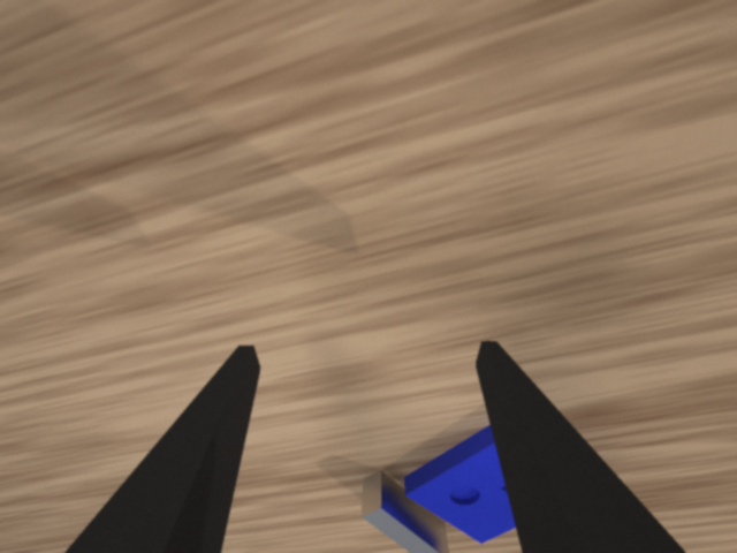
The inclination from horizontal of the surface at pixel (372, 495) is 90°.
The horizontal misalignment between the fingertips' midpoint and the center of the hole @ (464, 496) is 14cm.
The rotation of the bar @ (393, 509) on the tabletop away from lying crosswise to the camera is 50°.
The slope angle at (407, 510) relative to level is 90°.
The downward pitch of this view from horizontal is 63°.
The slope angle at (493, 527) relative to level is 0°.
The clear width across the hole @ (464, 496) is 2cm.
